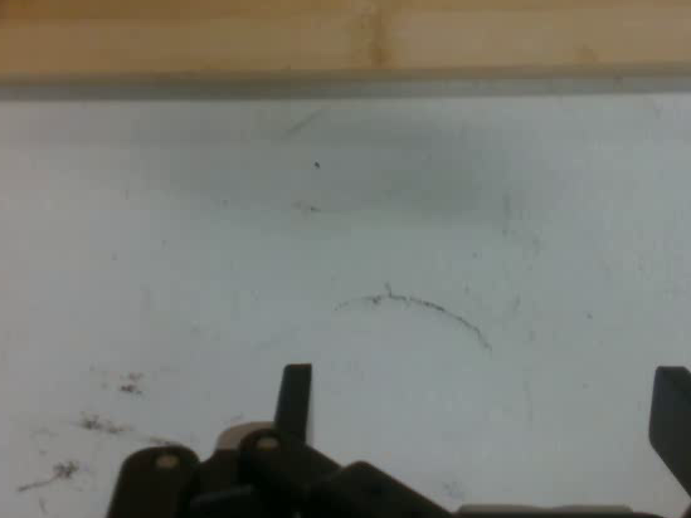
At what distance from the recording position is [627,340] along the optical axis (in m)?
0.30

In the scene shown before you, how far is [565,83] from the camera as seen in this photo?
0.30 metres

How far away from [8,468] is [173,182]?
5.31 inches

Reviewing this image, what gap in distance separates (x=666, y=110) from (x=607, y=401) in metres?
0.12

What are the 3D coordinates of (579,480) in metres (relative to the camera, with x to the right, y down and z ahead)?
(0.092, 0.087, 0.301)

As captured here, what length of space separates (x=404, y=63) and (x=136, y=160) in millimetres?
115

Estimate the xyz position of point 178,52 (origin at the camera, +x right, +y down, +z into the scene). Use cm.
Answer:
(-6.7, -8.3, 30.7)

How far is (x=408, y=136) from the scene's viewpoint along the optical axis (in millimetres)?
305

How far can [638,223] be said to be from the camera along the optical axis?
0.977 ft

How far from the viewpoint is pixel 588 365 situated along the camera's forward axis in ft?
0.98

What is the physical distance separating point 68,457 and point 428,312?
158mm

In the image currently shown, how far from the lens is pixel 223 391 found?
1.017 feet

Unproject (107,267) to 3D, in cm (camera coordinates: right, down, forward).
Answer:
(-9.7, 0.3, 31.3)

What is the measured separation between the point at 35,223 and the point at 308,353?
12.4 centimetres

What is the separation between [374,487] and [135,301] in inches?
8.77

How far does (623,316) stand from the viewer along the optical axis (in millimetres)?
298

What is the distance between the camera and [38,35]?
1.020ft

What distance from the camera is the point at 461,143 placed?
0.30m
